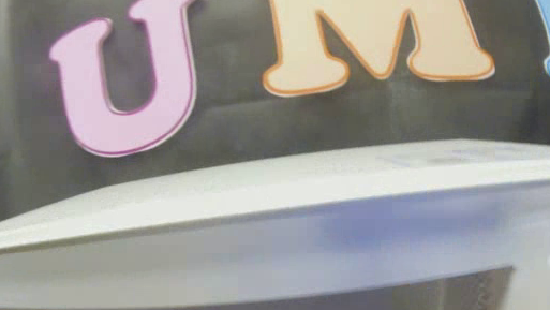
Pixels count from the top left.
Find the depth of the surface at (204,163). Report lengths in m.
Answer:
0.506 meters
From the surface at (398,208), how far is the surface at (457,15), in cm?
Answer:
53.3 centimeters
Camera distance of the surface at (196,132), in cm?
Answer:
50.4 centimeters
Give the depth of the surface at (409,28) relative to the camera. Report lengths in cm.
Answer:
46.6 centimeters
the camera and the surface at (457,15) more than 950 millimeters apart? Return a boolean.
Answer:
false
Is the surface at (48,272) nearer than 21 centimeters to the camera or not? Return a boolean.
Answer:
true
